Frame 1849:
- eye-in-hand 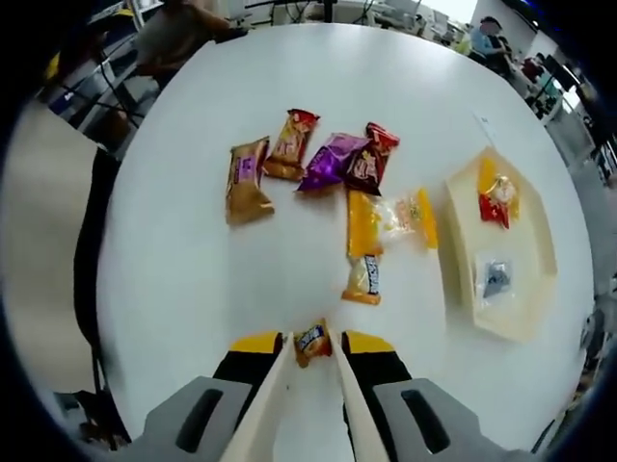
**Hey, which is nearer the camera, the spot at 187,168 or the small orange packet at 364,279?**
the small orange packet at 364,279

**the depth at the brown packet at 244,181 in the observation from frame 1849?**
5.9 inches

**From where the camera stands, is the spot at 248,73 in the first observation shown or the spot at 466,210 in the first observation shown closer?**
the spot at 466,210 in the first observation shown

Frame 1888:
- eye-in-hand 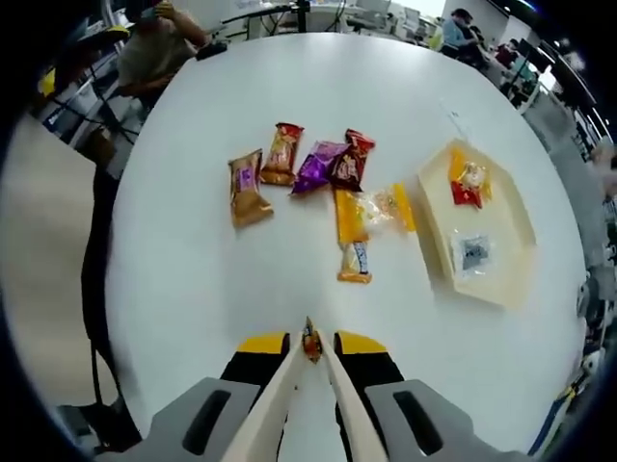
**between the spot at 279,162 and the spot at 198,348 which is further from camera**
the spot at 279,162

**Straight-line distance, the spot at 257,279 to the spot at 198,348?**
3.6 inches

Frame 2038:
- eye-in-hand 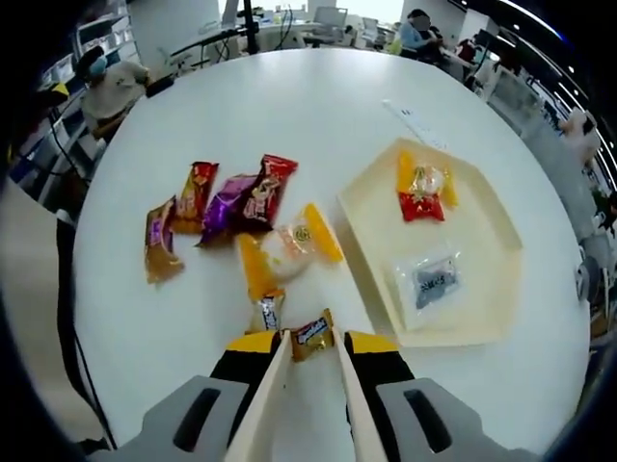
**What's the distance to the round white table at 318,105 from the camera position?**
10.2 inches

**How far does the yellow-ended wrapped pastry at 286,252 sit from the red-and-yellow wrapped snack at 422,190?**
5.6 inches

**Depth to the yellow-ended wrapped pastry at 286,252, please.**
5.7 inches

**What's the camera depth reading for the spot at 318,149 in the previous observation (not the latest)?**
7.6 inches

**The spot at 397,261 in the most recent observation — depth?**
6.1 inches

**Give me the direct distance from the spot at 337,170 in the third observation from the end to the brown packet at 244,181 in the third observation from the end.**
2.9 inches

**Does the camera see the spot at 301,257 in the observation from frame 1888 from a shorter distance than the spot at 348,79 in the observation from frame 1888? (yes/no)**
yes

